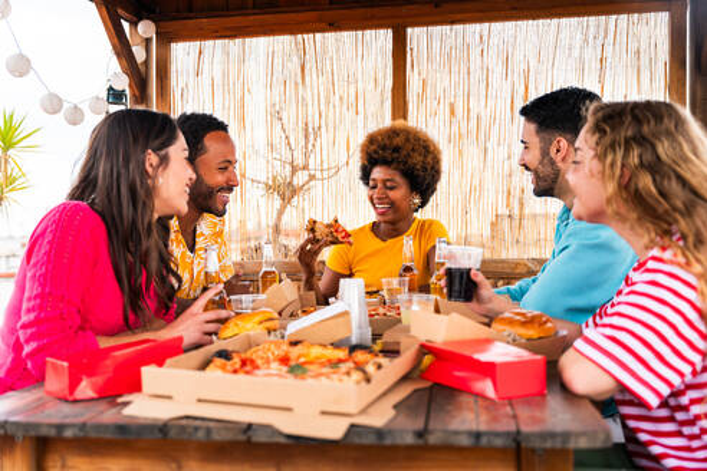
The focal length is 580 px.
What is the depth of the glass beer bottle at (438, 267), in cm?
240.3
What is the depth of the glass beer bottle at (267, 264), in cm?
260.0
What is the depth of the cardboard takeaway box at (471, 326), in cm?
140.1
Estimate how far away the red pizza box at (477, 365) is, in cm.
121.9
